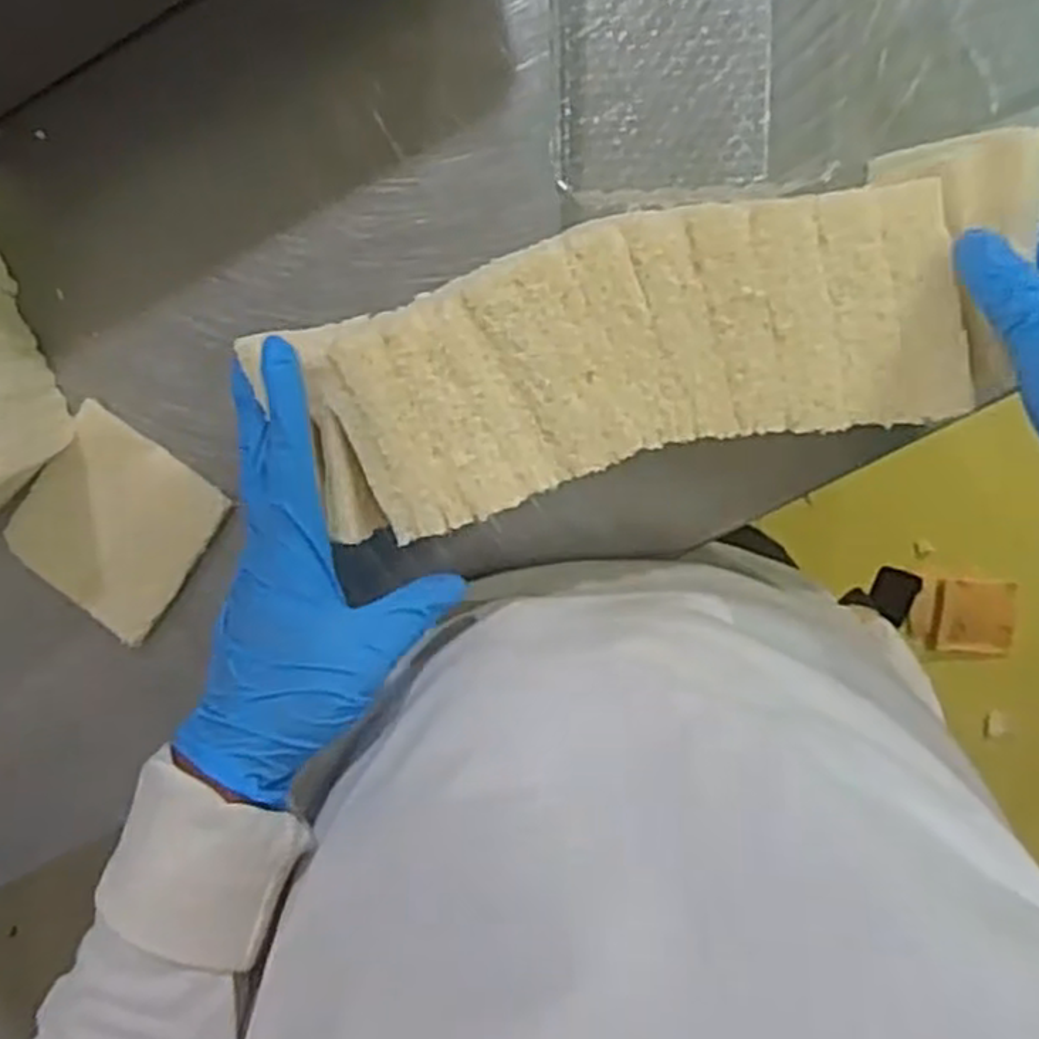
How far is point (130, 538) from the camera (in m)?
0.512
